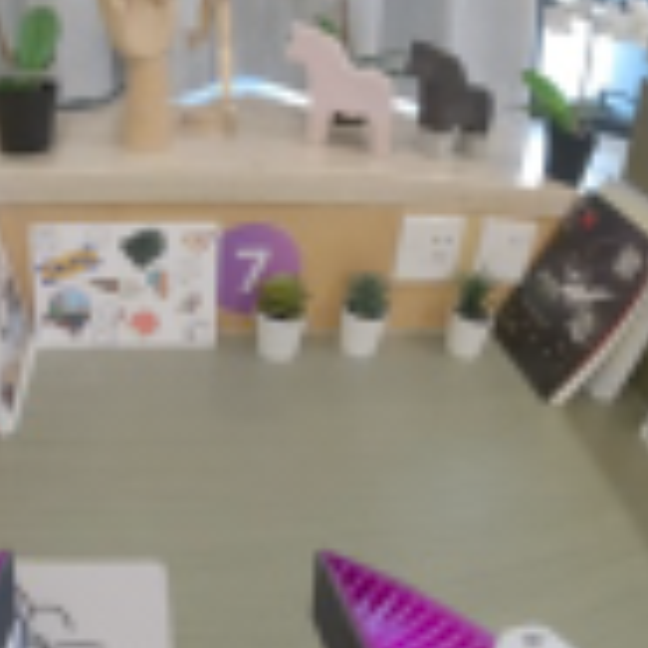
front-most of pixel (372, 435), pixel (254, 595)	pixel (254, 595)
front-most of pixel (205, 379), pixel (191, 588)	pixel (191, 588)
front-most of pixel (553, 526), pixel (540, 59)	pixel (553, 526)
